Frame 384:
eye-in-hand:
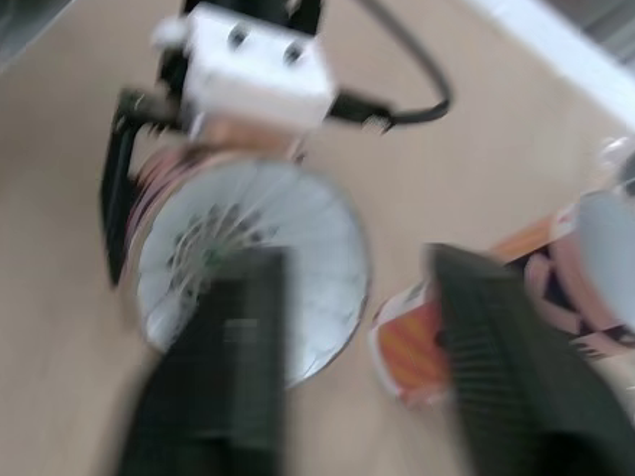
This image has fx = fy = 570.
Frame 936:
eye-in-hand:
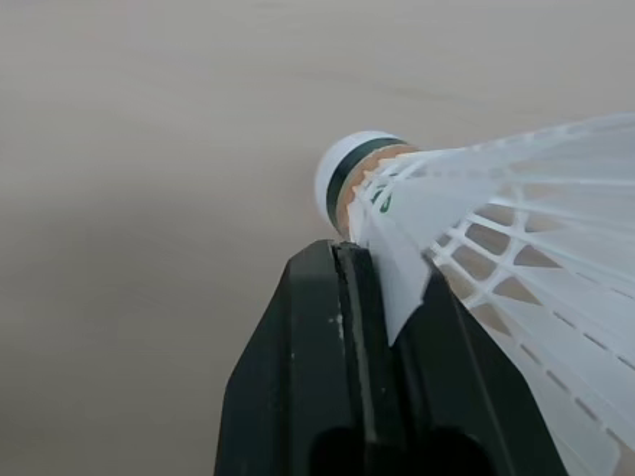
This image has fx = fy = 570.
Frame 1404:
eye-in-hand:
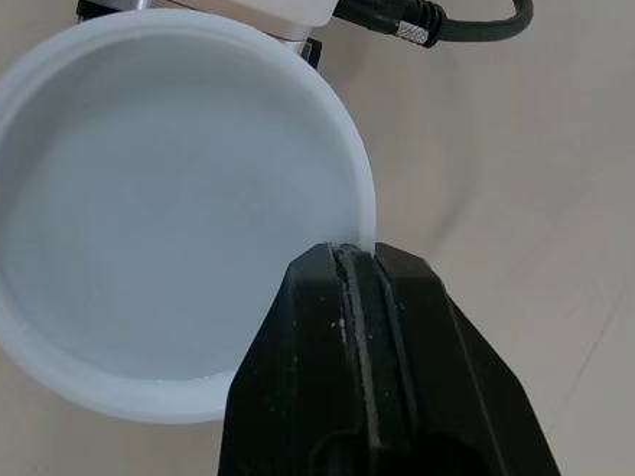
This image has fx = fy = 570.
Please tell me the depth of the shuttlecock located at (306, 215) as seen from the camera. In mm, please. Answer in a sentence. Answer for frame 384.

That's 160 millimetres.

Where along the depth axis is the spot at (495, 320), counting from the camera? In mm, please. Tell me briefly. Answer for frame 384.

Approximately 74 millimetres.

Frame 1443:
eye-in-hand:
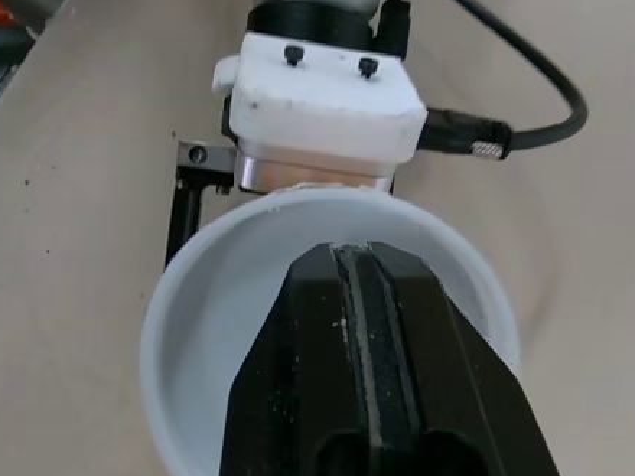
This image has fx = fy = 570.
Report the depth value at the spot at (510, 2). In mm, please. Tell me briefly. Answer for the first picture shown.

604 millimetres from the camera.

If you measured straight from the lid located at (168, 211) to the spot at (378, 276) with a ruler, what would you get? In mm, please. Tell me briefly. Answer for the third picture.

Around 46 millimetres, point to point.

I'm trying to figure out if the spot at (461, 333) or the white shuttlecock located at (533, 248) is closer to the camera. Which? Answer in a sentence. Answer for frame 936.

The spot at (461, 333) is nearer.

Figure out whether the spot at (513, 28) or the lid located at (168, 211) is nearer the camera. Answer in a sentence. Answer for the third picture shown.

That would be the lid located at (168, 211).

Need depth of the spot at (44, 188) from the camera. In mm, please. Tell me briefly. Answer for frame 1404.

94 millimetres from the camera.

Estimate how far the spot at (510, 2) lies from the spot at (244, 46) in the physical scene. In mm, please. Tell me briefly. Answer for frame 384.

Somewhere around 522 millimetres.

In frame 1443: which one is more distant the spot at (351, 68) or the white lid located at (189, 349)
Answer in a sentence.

The spot at (351, 68) is the more distant one.

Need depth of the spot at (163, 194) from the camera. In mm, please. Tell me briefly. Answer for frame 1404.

Roughly 102 millimetres from the viewpoint.

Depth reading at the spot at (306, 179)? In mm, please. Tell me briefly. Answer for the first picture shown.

Roughly 156 millimetres.

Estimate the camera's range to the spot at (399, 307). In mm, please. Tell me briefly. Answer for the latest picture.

Maybe 69 millimetres.

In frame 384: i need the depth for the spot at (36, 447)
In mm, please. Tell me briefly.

Approximately 224 millimetres.

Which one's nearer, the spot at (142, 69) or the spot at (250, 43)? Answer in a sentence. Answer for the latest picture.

It's the spot at (250, 43).

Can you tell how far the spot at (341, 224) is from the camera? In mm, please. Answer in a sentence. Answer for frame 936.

Its depth is about 117 millimetres.

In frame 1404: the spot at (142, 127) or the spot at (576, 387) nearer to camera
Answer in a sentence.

It's the spot at (142, 127).

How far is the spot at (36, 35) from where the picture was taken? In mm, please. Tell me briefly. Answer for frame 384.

Looks like 301 millimetres.

